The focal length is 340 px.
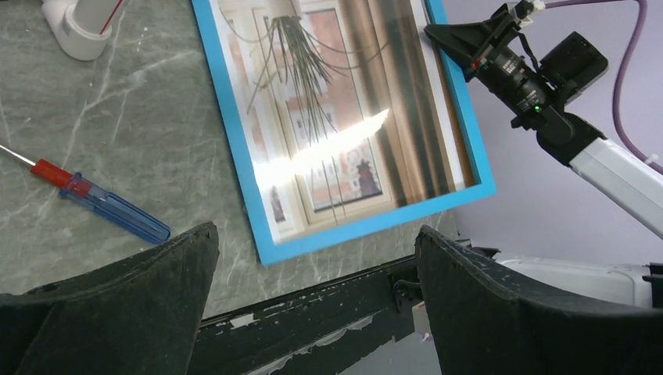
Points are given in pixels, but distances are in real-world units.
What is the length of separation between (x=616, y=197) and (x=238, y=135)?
48.7cm

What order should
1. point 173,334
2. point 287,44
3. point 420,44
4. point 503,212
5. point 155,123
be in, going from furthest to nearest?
point 503,212 > point 420,44 > point 287,44 > point 155,123 > point 173,334

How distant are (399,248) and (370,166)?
24.7 centimetres

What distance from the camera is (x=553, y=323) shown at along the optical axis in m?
0.057

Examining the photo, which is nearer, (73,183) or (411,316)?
(73,183)

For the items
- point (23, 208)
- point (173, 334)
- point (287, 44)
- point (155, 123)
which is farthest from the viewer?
point (287, 44)

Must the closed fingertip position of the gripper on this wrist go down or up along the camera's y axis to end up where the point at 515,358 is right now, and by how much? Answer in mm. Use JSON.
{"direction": "down", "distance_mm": 17}

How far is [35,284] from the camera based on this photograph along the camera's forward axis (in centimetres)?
26.4

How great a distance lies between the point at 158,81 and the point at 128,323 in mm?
353

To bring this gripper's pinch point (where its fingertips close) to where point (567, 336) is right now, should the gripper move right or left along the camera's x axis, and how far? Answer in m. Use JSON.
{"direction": "right", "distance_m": 0.044}

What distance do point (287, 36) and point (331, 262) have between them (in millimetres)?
322

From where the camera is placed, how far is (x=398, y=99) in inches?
18.58

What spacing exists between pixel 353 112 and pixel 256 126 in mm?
130

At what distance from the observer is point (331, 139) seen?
0.448m

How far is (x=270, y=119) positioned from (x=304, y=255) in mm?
188

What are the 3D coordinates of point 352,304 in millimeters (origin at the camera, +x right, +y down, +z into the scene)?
(33, 175, 515)

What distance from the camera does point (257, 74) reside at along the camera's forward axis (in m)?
0.434

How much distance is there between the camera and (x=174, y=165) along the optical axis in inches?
14.30

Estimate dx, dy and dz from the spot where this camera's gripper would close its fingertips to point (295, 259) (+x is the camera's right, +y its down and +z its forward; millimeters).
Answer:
(-41, 77, 307)

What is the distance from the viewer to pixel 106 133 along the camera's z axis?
12.66 inches

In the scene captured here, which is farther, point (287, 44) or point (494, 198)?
point (494, 198)

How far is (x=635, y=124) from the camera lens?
2.124 ft

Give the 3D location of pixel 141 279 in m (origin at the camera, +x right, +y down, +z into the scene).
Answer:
(-0.049, 0.023, 0.087)

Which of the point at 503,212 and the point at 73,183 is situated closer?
the point at 73,183

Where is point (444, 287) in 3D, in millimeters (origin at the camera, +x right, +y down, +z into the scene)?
(37, 32, 110)

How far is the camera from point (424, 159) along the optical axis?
46.7 centimetres

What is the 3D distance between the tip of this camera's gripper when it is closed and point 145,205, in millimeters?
256
